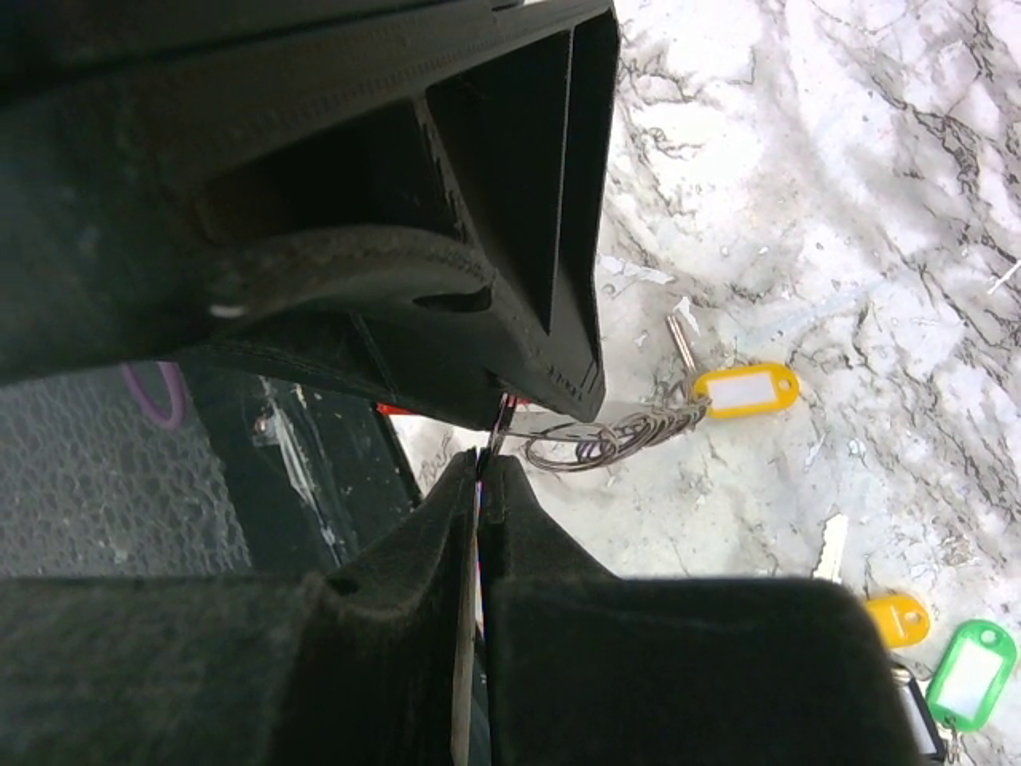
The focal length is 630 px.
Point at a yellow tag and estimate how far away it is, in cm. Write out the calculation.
Pixel: (739, 391)
Edge pixels: (708, 397), (798, 382)
Apparent span = sqrt((798 - 708)^2 + (397 - 382)^2) = 91 px
Physical span: about 4.0 cm
Depth = focal length * physical span / apparent span = 630 * 4.0 / 91 = 27.7 cm
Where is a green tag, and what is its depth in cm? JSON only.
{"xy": [977, 666], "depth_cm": 26.1}
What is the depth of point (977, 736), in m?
0.264
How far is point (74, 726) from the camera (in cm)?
3.0
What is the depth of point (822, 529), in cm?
28.4
